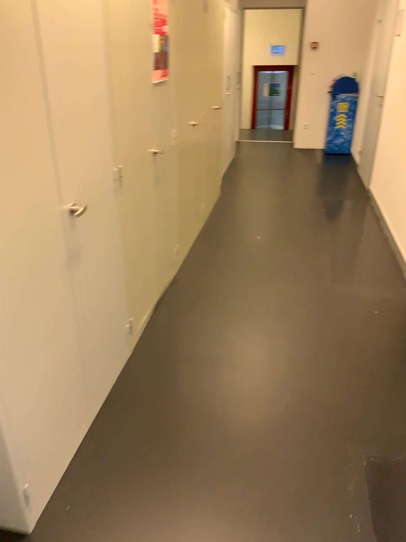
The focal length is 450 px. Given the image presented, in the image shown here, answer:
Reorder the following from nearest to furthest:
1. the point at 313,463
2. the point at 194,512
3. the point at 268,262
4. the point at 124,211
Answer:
the point at 194,512 → the point at 313,463 → the point at 124,211 → the point at 268,262

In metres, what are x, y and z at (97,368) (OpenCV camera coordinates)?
(-0.46, 0.45, 1.98)

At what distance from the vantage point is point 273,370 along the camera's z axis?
2279 millimetres

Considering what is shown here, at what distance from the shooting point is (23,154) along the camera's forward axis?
49.8 inches

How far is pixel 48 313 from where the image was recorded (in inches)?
59.0

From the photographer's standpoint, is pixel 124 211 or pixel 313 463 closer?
pixel 313 463

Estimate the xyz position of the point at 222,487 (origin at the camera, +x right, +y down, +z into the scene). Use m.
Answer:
(0.07, 0.82, 1.67)

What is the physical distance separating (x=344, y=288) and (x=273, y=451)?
5.05 ft

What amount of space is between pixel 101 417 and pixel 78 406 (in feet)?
0.70

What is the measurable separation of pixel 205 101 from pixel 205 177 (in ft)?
2.17

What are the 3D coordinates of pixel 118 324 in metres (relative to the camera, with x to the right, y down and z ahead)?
(-0.41, 0.29, 2.19)

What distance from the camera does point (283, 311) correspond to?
279 centimetres

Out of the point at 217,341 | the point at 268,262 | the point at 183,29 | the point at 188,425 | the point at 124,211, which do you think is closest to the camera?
the point at 188,425

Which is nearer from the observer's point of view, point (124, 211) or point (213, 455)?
point (213, 455)

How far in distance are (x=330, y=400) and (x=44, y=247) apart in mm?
1446

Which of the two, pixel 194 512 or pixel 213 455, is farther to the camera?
pixel 213 455

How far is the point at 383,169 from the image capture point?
442cm

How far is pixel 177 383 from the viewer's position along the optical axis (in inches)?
86.4

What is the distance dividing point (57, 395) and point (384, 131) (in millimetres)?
3989

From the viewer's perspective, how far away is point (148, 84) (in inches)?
90.5

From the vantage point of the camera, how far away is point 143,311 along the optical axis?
2629 mm

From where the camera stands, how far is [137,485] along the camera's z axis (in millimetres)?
1680

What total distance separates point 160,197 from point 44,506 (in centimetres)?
173
